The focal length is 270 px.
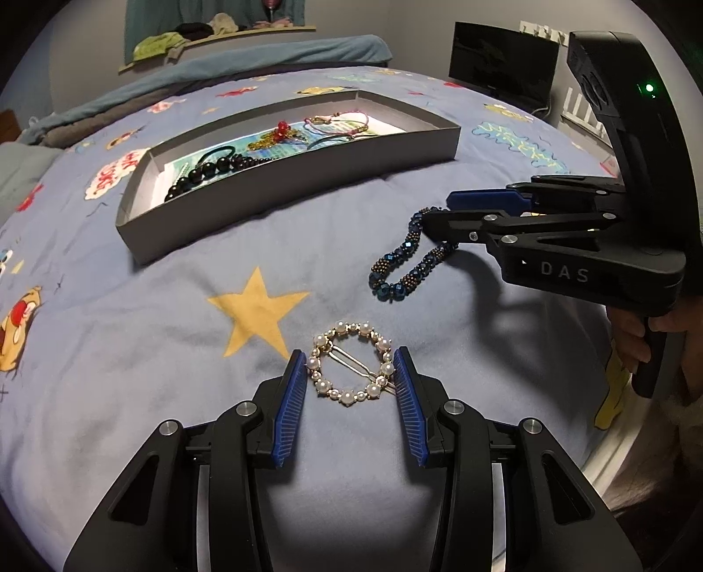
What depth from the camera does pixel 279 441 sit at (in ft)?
0.22

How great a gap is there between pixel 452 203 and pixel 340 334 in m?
0.12

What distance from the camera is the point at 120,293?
4.90 inches

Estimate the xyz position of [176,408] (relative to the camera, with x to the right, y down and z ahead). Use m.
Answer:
(-0.076, 0.052, 0.092)

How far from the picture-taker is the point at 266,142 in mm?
259

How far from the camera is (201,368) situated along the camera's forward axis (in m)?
0.10

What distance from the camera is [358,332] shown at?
124 mm

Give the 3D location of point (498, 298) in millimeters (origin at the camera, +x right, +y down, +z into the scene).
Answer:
(83, 4, 136)

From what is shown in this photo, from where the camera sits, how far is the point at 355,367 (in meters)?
0.12

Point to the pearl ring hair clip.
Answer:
(350, 363)

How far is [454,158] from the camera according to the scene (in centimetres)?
23.2

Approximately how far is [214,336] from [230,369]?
19 millimetres

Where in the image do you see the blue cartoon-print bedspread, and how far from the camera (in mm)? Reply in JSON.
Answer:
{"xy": [132, 343], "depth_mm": 104}

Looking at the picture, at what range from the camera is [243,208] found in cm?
16.3

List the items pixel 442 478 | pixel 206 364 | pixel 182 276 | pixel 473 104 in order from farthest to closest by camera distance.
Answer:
pixel 473 104 → pixel 182 276 → pixel 206 364 → pixel 442 478

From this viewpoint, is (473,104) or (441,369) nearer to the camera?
(441,369)

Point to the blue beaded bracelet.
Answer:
(407,260)

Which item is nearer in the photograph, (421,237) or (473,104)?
(421,237)

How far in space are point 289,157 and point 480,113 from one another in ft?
1.62

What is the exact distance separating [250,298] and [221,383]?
4.5 cm
